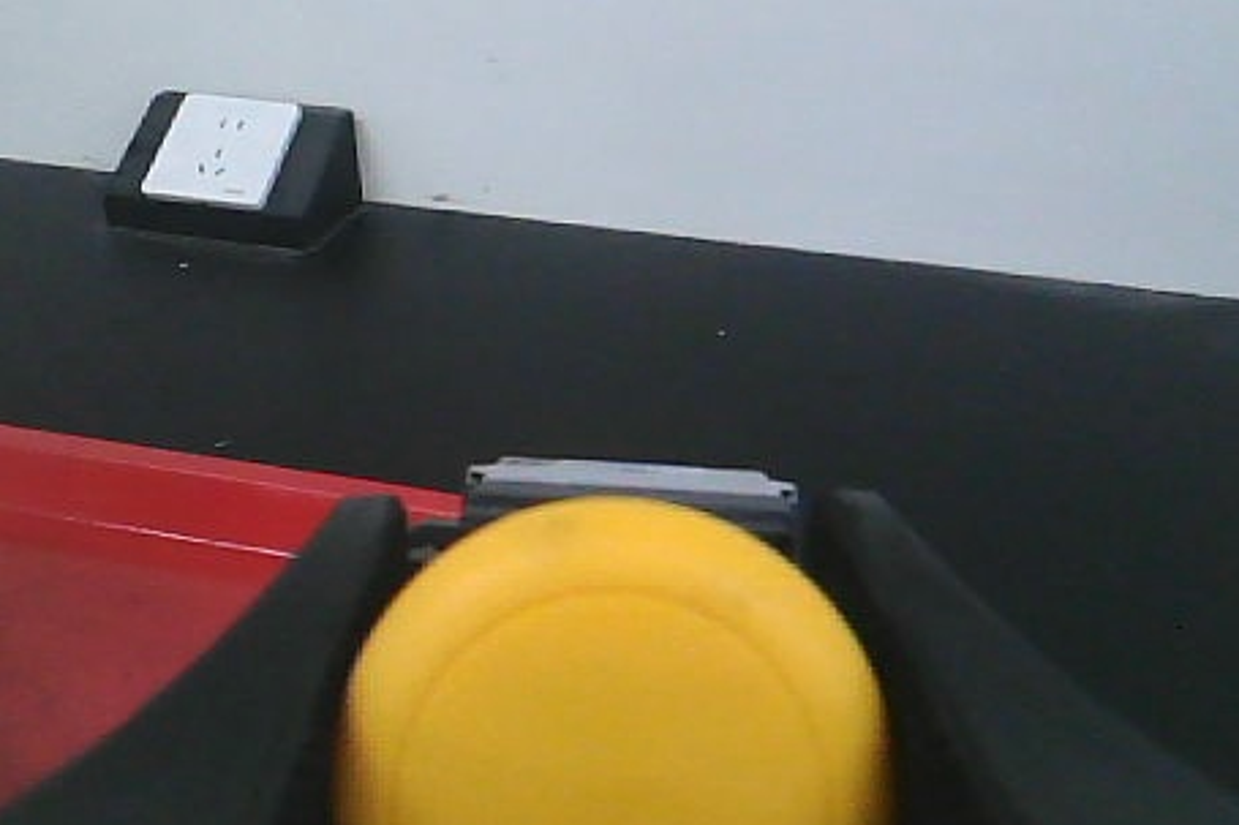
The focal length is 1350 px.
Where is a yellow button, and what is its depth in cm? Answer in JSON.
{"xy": [616, 739], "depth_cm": 8.9}
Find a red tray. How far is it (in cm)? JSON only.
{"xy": [17, 581], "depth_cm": 57.5}
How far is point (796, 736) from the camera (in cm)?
8.9
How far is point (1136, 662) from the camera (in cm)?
54.2
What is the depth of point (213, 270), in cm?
85.6
